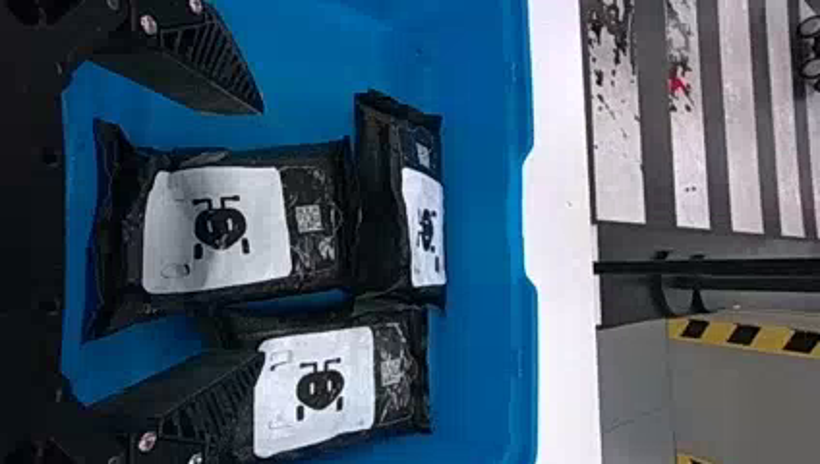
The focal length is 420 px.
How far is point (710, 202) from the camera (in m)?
2.373
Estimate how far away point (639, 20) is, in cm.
208.4
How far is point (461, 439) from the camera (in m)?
0.259
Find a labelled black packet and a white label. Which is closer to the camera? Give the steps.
Labelled black packet: at (343, 381), depth ≈ 21.8 cm
White label: at (217, 240), depth ≈ 19.1 cm
Comparison: 19.1 < 21.8
Answer: white label
